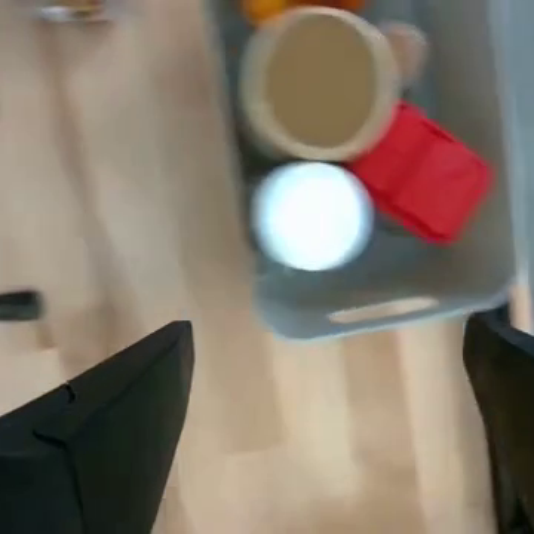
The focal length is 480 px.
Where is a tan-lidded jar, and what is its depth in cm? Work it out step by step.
Location: (321, 88)
Endpoints: (241, 83), (399, 83)
Apparent size = 399 - 241 = 158 px
True size ≈ 6.5 cm
Distance = focal length * true size / apparent size = 480 * 6.5 / 158 = 19.7 cm
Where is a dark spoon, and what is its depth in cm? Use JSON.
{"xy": [11, 306], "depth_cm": 29.4}
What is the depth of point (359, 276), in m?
0.309
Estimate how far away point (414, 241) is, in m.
0.310
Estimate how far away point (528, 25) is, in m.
1.189
